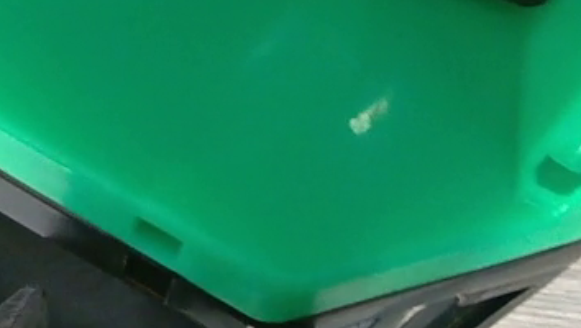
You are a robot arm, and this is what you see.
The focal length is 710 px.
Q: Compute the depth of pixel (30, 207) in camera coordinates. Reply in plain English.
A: That's 0.098 meters.
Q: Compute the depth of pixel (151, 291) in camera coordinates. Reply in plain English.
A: That's 0.098 meters.
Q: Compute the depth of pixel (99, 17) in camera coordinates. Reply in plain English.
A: That's 0.103 meters.
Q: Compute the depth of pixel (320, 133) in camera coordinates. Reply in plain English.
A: That's 0.099 meters.
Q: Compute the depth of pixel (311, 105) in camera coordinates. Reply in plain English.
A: That's 0.102 meters.
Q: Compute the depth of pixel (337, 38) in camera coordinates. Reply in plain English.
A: That's 0.111 meters.
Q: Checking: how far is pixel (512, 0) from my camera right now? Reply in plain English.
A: The camera is 0.121 meters from pixel (512, 0).
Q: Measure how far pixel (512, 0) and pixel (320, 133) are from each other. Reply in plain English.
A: Roughly 0.042 meters.
